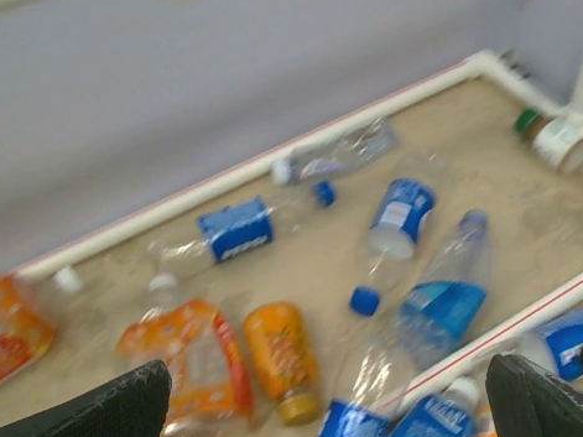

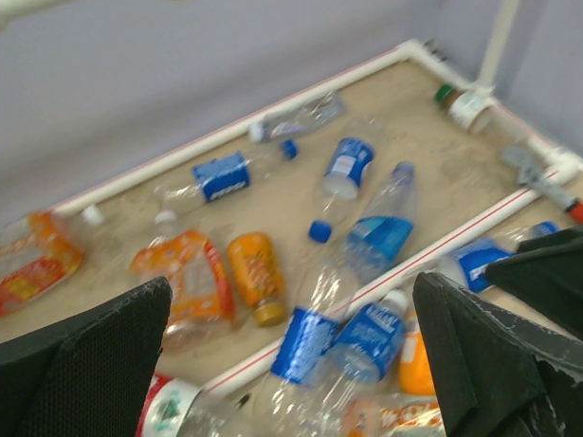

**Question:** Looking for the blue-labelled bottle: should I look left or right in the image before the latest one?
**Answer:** right

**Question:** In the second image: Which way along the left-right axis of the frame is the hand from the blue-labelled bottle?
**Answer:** left

